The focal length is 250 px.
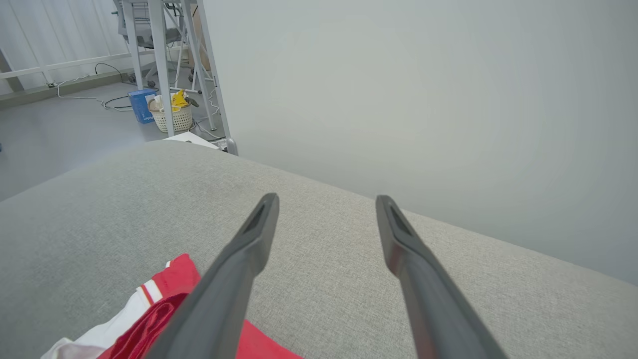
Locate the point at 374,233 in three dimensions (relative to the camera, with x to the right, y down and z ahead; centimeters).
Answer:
(8.4, 8.0, 36.1)

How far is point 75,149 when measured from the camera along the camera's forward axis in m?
1.532

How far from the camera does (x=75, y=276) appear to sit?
0.291 meters

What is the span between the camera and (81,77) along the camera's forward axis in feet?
8.286

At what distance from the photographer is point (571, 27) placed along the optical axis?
1.089ft

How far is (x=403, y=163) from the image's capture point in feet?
1.902

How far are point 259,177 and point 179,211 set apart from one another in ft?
0.504

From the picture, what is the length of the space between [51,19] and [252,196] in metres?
3.284

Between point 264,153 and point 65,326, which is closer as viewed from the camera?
point 65,326

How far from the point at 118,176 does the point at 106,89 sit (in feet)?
10.414

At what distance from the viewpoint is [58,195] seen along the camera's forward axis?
43.1 cm

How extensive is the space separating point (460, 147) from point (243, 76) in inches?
24.00

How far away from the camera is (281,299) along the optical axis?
26.9 cm

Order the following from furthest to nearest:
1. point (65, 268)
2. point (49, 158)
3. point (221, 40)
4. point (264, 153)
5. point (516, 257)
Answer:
1. point (49, 158)
2. point (264, 153)
3. point (221, 40)
4. point (516, 257)
5. point (65, 268)

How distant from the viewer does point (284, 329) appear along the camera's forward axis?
24.4cm

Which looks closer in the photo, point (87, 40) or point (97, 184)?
point (97, 184)

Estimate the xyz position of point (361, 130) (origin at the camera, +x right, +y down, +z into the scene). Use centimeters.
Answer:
(10.7, -11.8, 60.0)

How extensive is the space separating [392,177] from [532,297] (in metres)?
0.372

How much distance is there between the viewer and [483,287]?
29.0 cm

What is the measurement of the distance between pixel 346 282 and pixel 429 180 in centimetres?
37.6

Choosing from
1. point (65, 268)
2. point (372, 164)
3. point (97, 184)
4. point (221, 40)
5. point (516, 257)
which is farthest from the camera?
point (221, 40)

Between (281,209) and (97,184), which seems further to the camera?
(97,184)

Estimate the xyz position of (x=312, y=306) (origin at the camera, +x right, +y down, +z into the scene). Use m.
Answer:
(-0.005, 0.138, 0.263)
